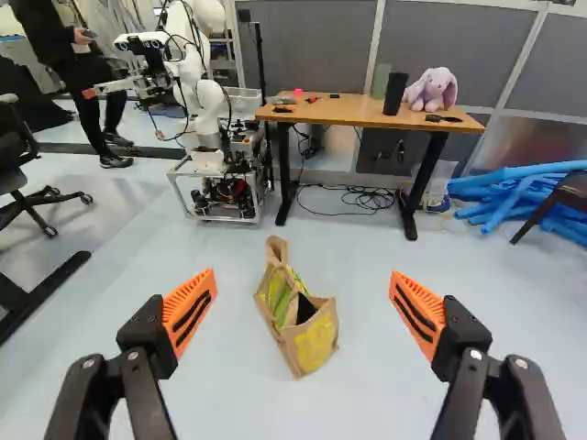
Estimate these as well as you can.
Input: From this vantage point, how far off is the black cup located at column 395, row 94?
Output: ~99.6 cm
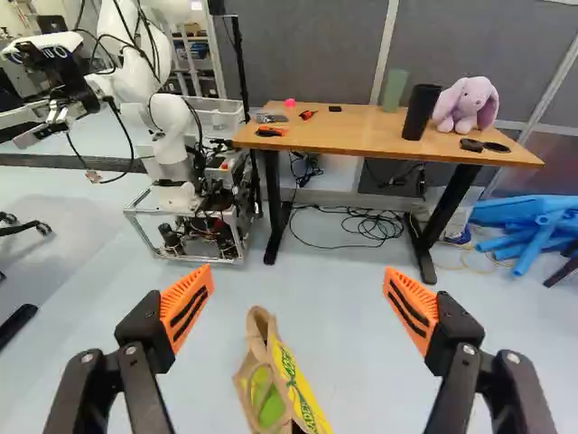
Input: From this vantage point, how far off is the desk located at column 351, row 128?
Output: ~85.5 cm
